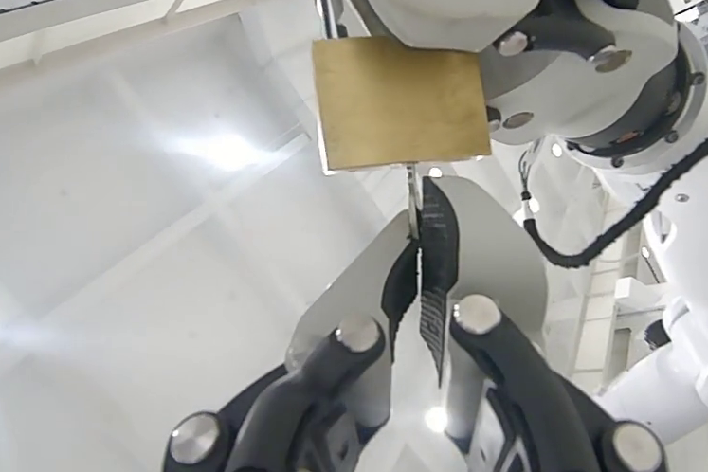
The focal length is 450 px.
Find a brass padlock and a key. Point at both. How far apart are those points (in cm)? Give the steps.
Brass padlock: pixel (402, 103), depth ≈ 12.0 cm
Key: pixel (414, 204), depth ≈ 14.0 cm
Difference across the image ≈ 2.7 cm
Depth difference = 14.0 - 12.0 = 2.0 cm
Straight-line distance = √(difference across the image² + depth difference²) = √(2.7² + 2.0²) = 3.4 cm
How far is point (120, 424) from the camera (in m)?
2.364
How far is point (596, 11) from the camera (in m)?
0.137
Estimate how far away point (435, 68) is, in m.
0.121
